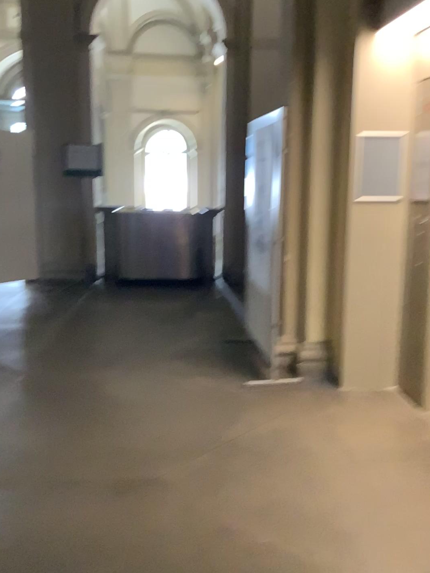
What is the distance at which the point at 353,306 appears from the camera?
4458 mm

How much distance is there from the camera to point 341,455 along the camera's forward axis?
344cm

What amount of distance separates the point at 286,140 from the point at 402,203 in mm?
1030

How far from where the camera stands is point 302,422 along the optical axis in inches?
154

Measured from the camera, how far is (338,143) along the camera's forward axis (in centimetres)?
463

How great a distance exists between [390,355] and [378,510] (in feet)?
5.98

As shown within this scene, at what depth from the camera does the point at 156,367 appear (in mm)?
4973

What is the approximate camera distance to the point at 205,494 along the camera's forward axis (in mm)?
3017

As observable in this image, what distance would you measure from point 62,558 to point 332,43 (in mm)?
3730

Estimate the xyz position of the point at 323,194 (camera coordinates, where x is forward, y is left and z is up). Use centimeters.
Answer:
(482, -82, 69)

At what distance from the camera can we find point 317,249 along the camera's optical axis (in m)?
4.88

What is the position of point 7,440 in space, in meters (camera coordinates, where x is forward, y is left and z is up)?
(3.63, 1.14, -0.85)

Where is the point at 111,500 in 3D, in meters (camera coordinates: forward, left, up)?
(2.96, 0.47, -0.98)

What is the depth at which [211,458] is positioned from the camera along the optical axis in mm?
3408

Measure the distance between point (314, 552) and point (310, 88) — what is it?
10.8 ft

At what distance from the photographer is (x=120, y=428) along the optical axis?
12.5 ft
